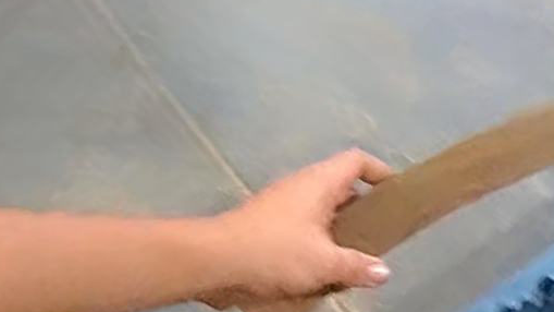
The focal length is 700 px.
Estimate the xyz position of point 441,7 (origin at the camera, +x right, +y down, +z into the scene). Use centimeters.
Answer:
(26.6, -24.0, 110.5)

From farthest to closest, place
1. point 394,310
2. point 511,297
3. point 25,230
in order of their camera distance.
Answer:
point 394,310, point 511,297, point 25,230

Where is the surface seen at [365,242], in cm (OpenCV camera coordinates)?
(6.3, 6.1, 49.2)

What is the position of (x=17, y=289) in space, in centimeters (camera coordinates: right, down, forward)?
(-13.2, 6.8, 37.6)

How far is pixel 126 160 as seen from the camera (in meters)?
0.925

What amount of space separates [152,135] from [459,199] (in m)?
0.533

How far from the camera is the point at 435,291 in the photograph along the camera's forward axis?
32.30 inches

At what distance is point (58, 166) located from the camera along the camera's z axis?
36.27 inches

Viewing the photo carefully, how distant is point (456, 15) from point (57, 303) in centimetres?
85.6

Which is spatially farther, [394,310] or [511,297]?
[394,310]

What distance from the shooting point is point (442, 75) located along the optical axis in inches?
40.72

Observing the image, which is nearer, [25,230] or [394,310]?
[25,230]

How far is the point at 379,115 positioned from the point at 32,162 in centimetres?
47.9

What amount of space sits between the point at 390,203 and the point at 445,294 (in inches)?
14.73

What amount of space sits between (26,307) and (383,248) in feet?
0.769

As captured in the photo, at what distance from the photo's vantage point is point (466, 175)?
1.604ft

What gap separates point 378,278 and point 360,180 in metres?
0.072

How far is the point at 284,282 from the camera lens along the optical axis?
1.455ft

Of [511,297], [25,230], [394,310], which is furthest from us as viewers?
[394,310]

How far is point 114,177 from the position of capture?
91.6 centimetres

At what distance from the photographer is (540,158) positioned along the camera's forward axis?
1.587ft

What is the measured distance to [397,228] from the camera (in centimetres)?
49.3
